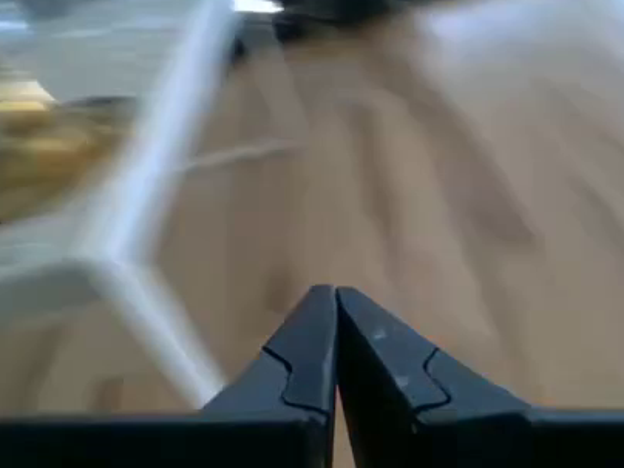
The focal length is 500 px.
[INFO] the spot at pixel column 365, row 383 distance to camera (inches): 3.1
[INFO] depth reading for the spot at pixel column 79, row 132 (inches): 5.7
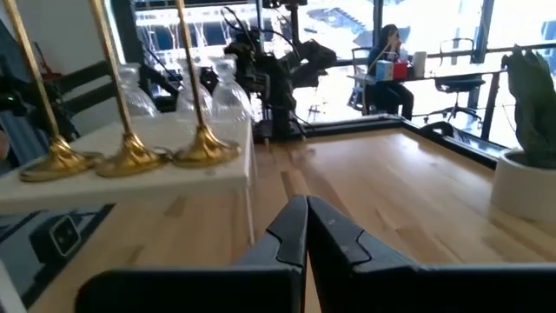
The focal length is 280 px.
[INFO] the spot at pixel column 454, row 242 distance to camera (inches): 14.0
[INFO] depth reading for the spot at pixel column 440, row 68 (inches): 104.6
